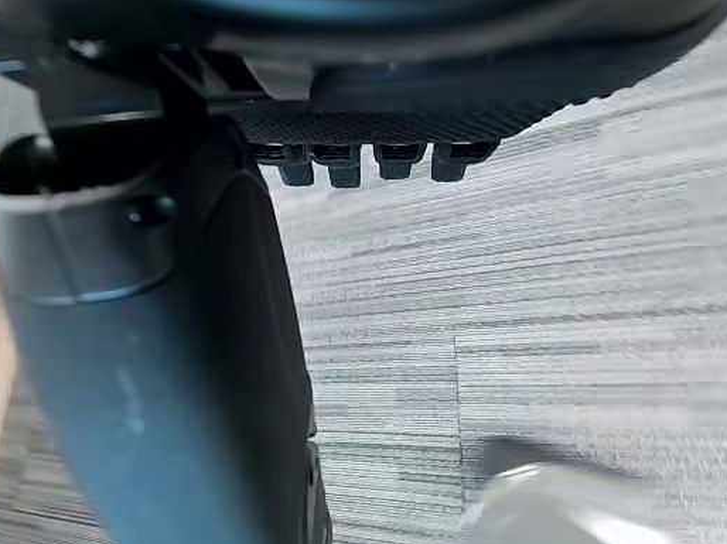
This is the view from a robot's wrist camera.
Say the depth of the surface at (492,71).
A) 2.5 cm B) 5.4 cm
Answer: B) 5.4 cm
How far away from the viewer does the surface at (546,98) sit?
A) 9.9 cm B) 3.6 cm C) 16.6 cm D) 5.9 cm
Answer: D) 5.9 cm
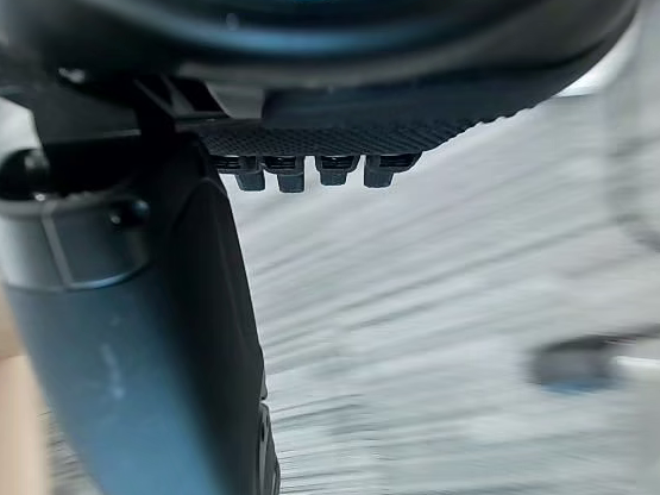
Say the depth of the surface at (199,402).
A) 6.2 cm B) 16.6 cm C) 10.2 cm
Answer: A) 6.2 cm
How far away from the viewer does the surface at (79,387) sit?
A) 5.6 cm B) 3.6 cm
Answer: A) 5.6 cm
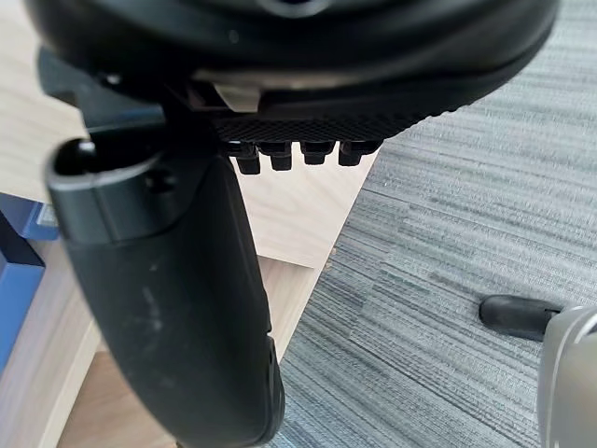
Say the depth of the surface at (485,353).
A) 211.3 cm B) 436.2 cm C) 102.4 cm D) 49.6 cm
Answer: D) 49.6 cm
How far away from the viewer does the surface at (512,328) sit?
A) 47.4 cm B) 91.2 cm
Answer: A) 47.4 cm
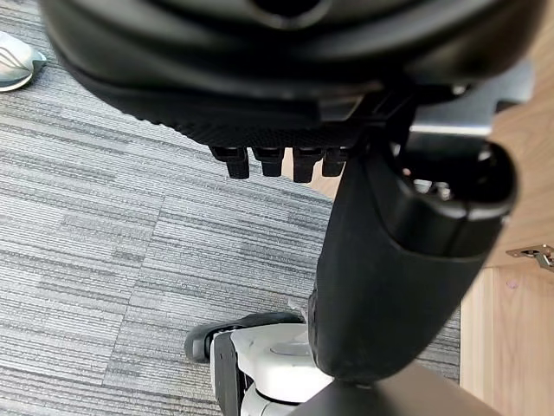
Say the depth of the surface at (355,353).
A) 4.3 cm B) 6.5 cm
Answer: B) 6.5 cm
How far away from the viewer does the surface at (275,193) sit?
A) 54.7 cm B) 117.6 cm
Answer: A) 54.7 cm
